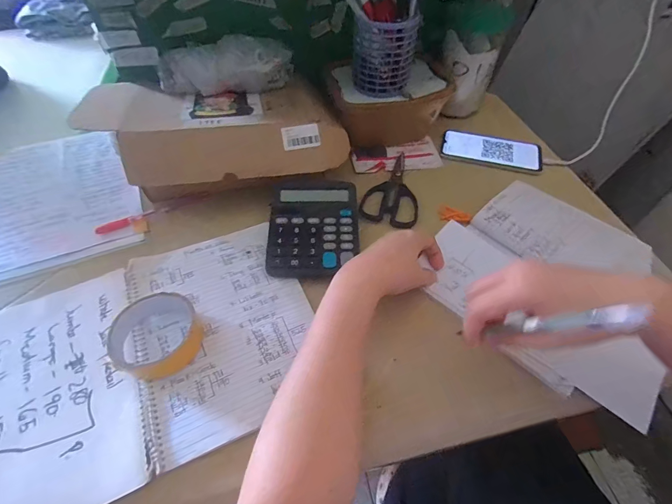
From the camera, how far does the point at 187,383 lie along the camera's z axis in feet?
1.178

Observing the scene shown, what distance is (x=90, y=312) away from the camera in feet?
1.353

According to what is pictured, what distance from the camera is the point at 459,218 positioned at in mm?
509

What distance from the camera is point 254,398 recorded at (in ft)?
1.150

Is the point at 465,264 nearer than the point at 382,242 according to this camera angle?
No

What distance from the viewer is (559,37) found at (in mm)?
1018

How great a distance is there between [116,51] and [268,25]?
23.5 centimetres

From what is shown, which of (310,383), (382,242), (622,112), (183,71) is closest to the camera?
(310,383)

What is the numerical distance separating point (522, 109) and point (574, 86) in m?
0.193

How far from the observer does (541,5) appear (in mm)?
1029

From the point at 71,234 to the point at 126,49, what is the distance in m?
0.297

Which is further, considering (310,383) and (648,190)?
(648,190)

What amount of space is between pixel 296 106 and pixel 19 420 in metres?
0.492

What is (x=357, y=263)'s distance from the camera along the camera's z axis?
0.368 m

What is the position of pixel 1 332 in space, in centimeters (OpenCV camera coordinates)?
(-37.1, 8.9, 39.6)

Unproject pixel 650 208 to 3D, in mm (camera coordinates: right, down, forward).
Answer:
(897, -123, 1015)

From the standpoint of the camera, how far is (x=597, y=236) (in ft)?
1.415

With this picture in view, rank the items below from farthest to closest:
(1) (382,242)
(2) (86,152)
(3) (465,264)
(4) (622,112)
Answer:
1. (4) (622,112)
2. (2) (86,152)
3. (3) (465,264)
4. (1) (382,242)

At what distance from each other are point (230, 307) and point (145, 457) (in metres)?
0.158

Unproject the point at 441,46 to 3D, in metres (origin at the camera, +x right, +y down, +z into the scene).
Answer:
(0.180, -0.352, 0.609)

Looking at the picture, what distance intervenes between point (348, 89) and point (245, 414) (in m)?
0.479

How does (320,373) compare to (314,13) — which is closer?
(320,373)

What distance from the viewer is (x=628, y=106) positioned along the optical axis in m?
0.891
